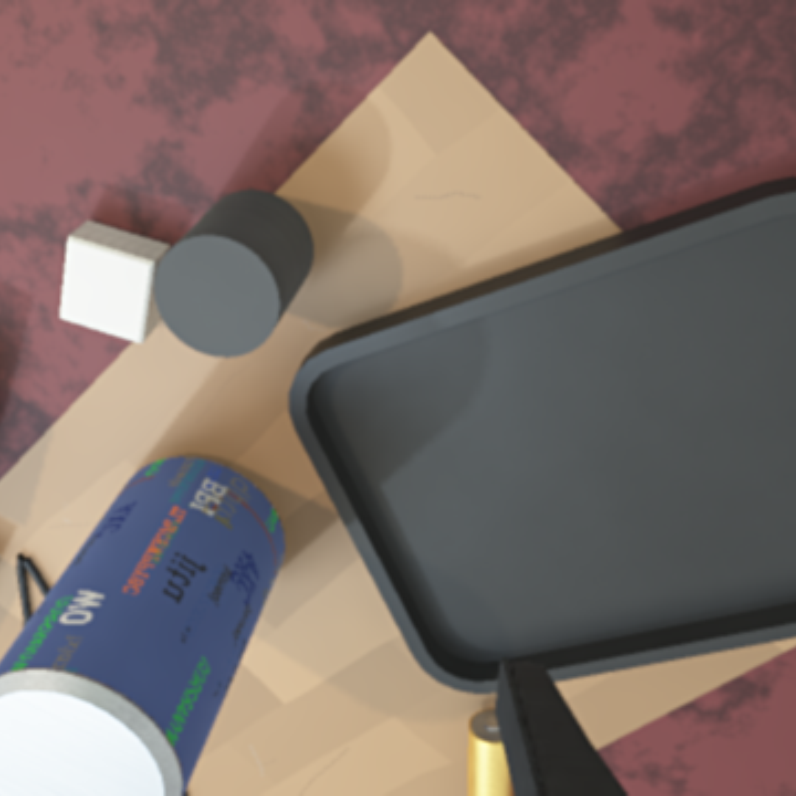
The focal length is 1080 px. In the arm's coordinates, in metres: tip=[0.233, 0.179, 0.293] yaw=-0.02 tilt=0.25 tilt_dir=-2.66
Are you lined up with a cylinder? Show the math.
Cylinder: at (235, 273)
Spot straight below the gripper: (461, 110)
Gap right in the image: about -0.055 m
Gap up in the image: about -0.041 m
Image right, in the arm's axes = (cos(yaw), sin(yaw)) = (cos(-0.02), sin(-0.02)) = (1.000, -0.020)
Image up, in the arm's axes = (-sin(yaw), cos(yaw)) = (0.020, 1.000)
Move = gap right * image right + gap up * image up = -0.055 * (1.000, -0.020) + (-0.041) * (0.020, 1.000) = (-0.056, -0.040) m
Target = tip + move = (0.233, 0.179) + (-0.056, -0.040) = (0.177, 0.139) m
Length of the move = sqrt((-0.056)^2 + (-0.040)^2) = 0.069 m
Lined up (within 0.02 m)? 0.069 >= 0.02, so no
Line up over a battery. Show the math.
Battery: at (487, 757)
Spot straight below the gripper: (461, 110)
Gap right in the image: about 0.037 m
Gap up in the image: about -0.233 m
Image right, in the arm's axes = (cos(yaw), sin(yaw)) = (cos(-0.02), sin(-0.02)) = (1.000, -0.020)
Image up, in the arm's axes = (-sin(yaw), cos(yaw)) = (0.020, 1.000)
Move = gap right * image right + gap up * image up = 0.037 * (1.000, -0.020) + (-0.233) * (0.020, 1.000) = (0.032, -0.234) m
Target = tip + move = (0.233, 0.179) + (0.032, -0.234) = (0.265, -0.055) m
Length of the move = sqrt(0.032^2 + (-0.234)^2) = 0.236 m
Lined up to begin with (within 0.02 m)? 0.236 >= 0.02, so no
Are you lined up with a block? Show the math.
Block: at (111, 281)
Spot straight below the gripper: (461, 110)
Gap right in the image: about -0.105 m
Gap up in the image: about -0.061 m
Image right, in the arm's axes = (cos(yaw), sin(yaw)) = (cos(-0.02), sin(-0.02)) = (1.000, -0.020)
Image up, in the arm's axes = (-sin(yaw), cos(yaw)) = (0.020, 1.000)
Move = gap right * image right + gap up * image up = -0.105 * (1.000, -0.020) + (-0.061) * (0.020, 1.000) = (-0.106, -0.059) m
Target = tip + move = (0.233, 0.179) + (-0.106, -0.059) = (0.127, 0.120) m
Length of the move = sqrt((-0.106)^2 + (-0.059)^2) = 0.121 m
Lined up (within 0.02 m)? 0.121 >= 0.02, so no
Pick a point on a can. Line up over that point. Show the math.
Can: at (133, 640)
Spot straight below the gripper: (461, 110)
Gap right in the image: about -0.068 m
Gap up in the image: about -0.133 m
Image right, in the arm's axes = (cos(yaw), sin(yaw)) = (cos(-0.02), sin(-0.02)) = (1.000, -0.020)
Image up, in the arm's axes = (-sin(yaw), cos(yaw)) = (0.020, 1.000)
Move = gap right * image right + gap up * image up = -0.068 * (1.000, -0.020) + (-0.133) * (0.020, 1.000) = (-0.071, -0.132) m
Target = tip + move = (0.233, 0.179) + (-0.071, -0.132) = (0.162, 0.047) m
Length of the move = sqrt((-0.071)^2 + (-0.132)^2) = 0.150 m
Lined up to begin with (within 0.02 m)? 0.150 >= 0.02, so no
